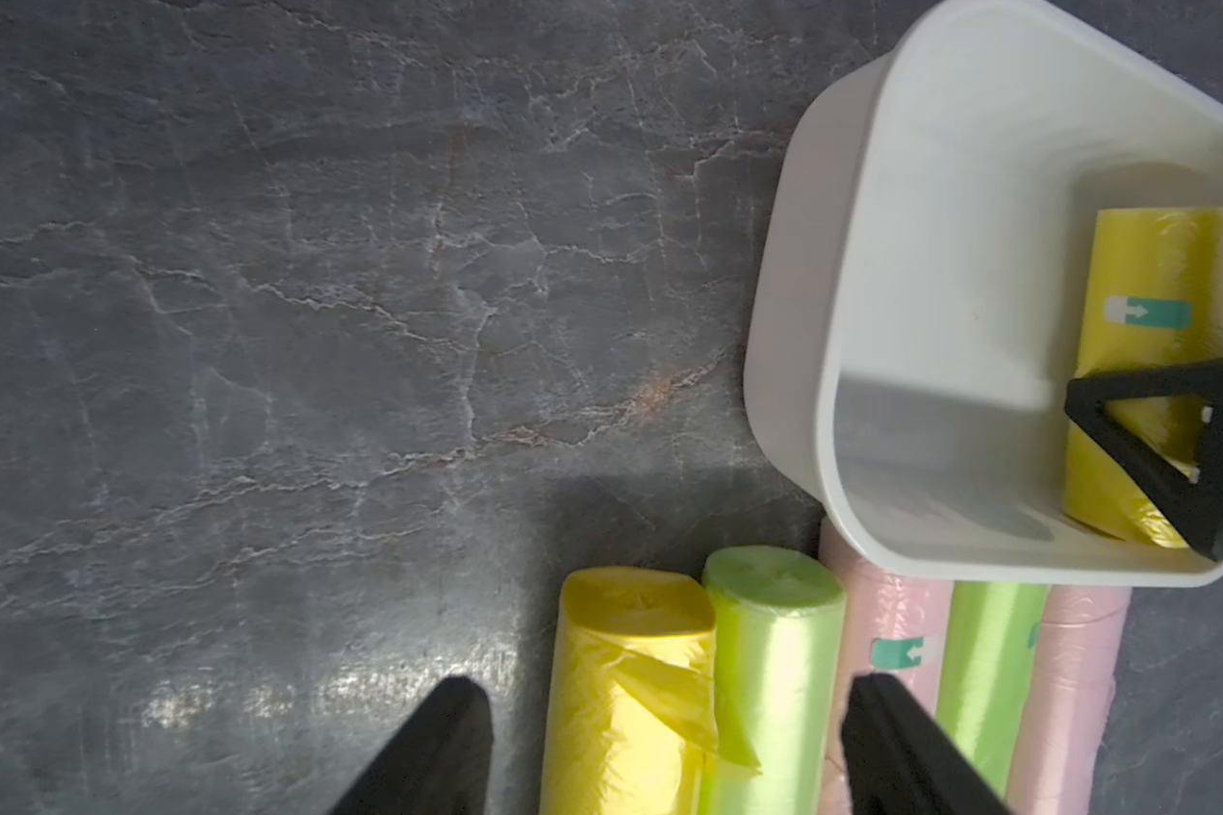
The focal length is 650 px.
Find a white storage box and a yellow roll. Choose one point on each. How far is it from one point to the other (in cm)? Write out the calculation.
White storage box: pixel (959, 156), depth ≈ 26.0 cm
Yellow roll: pixel (632, 733), depth ≈ 18.8 cm
Offset across the image ≈ 21.8 cm
Depth offset = 26.0 − 18.8 = 7.2 cm
Total distance = √(offset across the image² + depth offset²) = √(21.8² + 7.2²) = 23.0 cm
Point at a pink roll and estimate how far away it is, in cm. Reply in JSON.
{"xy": [1082, 625], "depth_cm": 27.3}
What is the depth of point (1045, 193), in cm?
28.0
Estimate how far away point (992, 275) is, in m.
0.276
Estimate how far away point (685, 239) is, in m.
0.225
